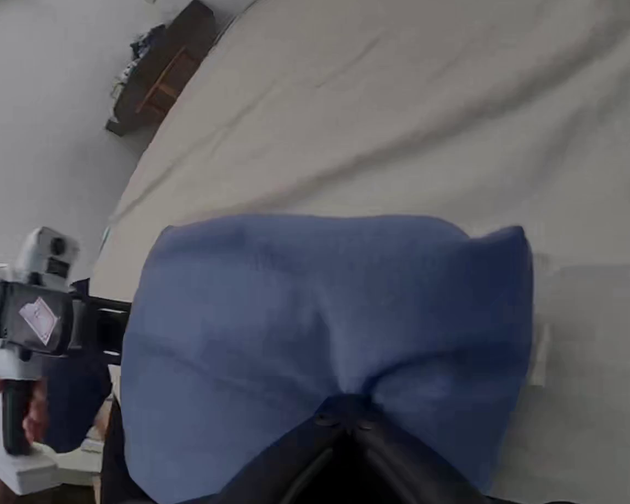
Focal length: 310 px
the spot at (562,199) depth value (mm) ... 94
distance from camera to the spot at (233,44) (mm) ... 729
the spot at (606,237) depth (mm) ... 78
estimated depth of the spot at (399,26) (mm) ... 221
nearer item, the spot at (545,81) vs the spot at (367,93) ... spot at (545,81)
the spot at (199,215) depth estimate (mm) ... 323
